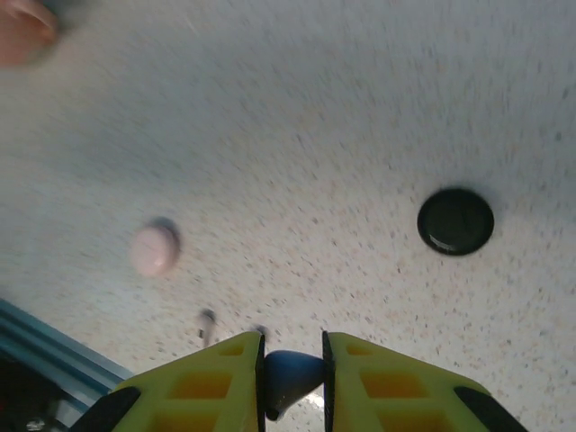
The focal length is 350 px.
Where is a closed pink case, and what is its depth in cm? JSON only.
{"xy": [154, 249], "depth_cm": 32.8}
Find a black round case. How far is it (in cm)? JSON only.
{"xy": [456, 220], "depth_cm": 23.9}
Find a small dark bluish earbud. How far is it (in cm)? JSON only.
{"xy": [290, 373], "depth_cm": 8.6}
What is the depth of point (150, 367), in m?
0.333
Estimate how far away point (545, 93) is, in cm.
24.6
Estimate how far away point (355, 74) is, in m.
0.297
